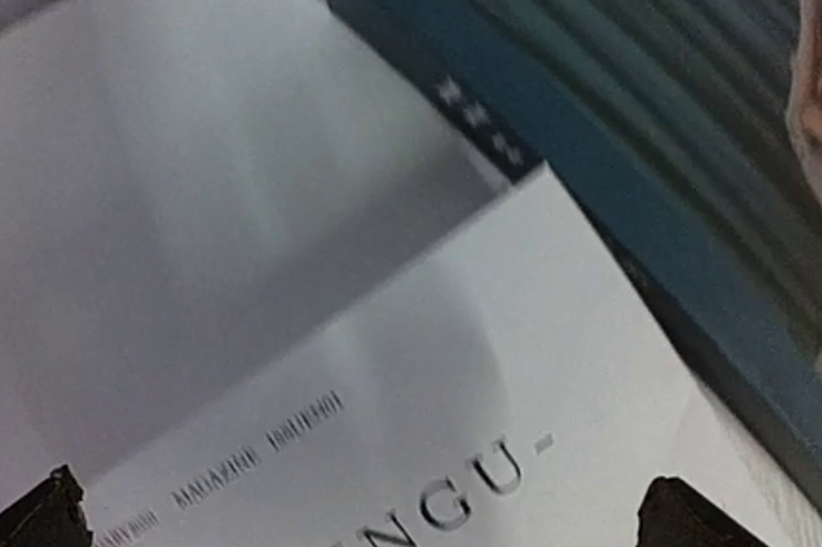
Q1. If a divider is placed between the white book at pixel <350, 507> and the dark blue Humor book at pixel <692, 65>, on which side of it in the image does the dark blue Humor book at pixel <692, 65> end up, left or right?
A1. right

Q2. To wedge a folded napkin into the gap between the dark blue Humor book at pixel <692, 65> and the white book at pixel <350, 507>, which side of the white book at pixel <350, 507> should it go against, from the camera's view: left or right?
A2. right

